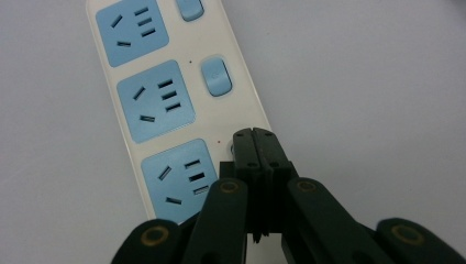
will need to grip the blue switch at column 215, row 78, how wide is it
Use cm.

approx. 1.2 centimetres

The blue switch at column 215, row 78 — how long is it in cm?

approx. 1.9 centimetres

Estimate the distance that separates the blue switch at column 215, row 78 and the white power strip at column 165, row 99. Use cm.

approx. 2.8 centimetres

